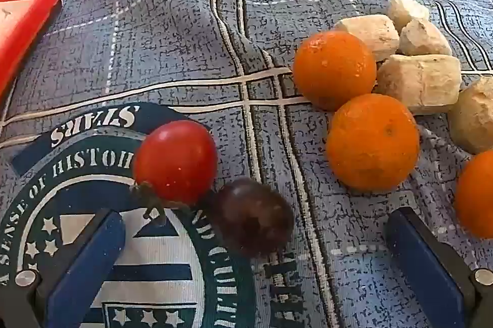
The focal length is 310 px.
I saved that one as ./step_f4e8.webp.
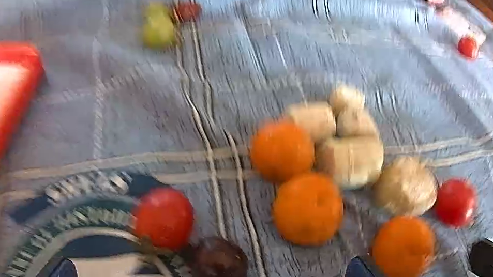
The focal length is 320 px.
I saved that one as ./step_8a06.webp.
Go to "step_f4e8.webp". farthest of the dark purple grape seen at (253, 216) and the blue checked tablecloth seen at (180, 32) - the blue checked tablecloth
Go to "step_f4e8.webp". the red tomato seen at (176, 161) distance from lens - 0.098m
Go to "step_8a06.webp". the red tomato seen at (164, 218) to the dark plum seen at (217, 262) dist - 0.031m
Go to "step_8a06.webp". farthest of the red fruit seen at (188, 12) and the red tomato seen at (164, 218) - the red fruit
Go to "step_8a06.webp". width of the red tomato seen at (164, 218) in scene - 0.030m
